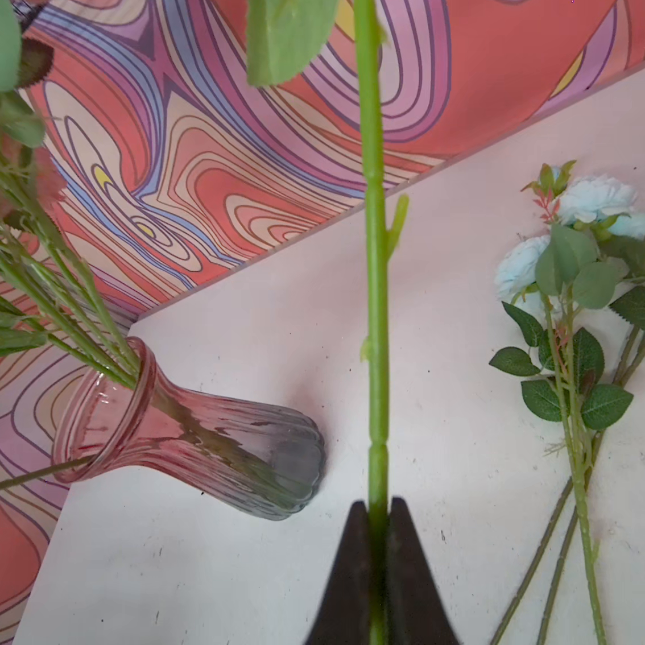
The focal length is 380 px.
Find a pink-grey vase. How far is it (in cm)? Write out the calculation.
Position in the image: (203, 441)
Edge pixels: (71, 405), (325, 450)
Size in pixels = √((325 - 71)² + (450 - 405)²) = 258 px
Actual size ≈ 22.1 cm
Distance = focal length · actual size / size in pixels = 380 · 22.1 / 258 = 32.6 cm
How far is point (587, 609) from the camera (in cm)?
24.9
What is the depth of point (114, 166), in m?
0.585
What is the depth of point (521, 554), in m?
0.280
